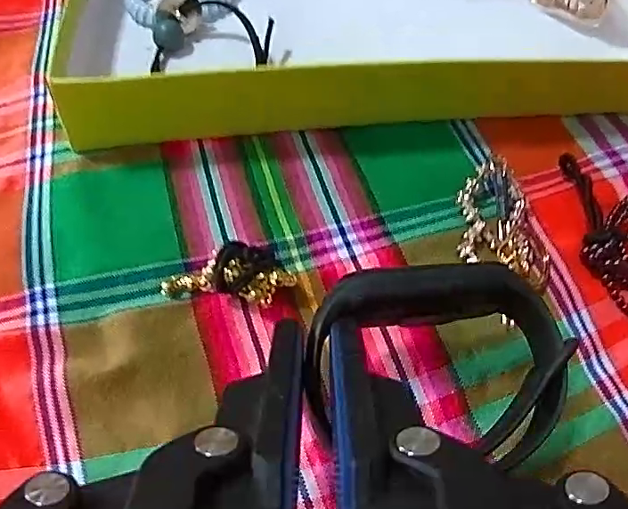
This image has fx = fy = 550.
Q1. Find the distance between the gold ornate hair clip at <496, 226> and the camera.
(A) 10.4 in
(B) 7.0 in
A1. (B) 7.0 in

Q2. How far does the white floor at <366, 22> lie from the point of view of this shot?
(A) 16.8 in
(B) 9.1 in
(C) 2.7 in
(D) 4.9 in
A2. (B) 9.1 in

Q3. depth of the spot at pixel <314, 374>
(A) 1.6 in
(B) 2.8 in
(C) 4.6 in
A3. (C) 4.6 in

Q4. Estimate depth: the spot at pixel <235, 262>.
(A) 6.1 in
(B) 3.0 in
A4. (A) 6.1 in

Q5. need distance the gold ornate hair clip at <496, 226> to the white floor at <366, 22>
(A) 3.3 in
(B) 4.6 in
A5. (B) 4.6 in

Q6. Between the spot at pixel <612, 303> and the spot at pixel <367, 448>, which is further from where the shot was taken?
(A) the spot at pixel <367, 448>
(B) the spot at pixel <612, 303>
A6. (B) the spot at pixel <612, 303>

